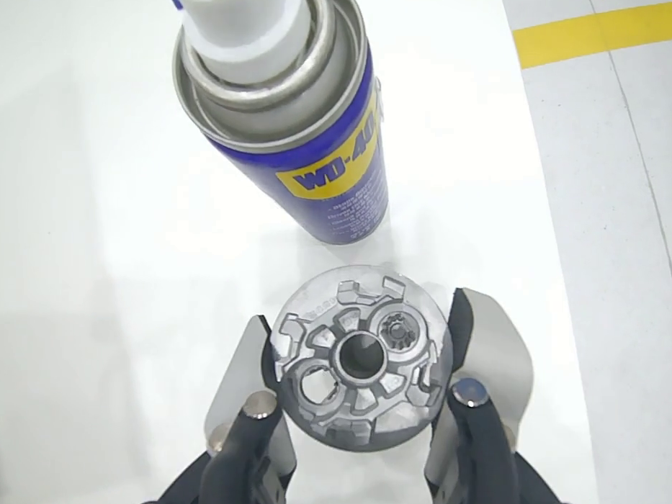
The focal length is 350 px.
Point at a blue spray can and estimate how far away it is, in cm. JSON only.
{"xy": [274, 75], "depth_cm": 6.6}
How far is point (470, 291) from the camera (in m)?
0.12
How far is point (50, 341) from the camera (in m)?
0.18
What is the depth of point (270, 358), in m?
0.11
